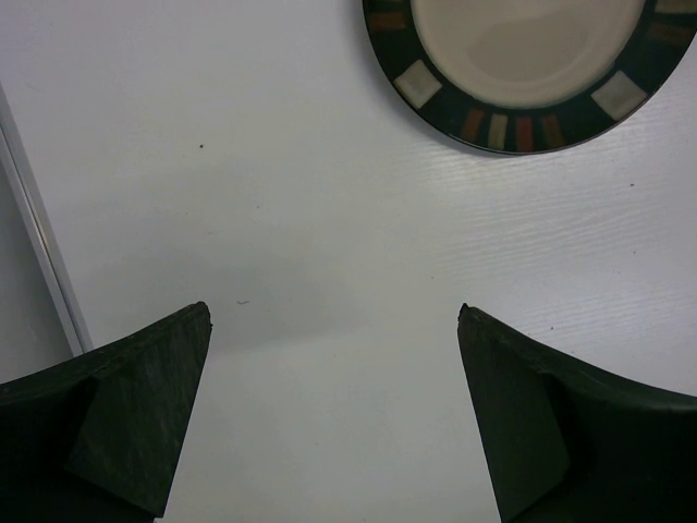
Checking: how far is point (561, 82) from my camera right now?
0.299 m
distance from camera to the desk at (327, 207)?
0.333 m
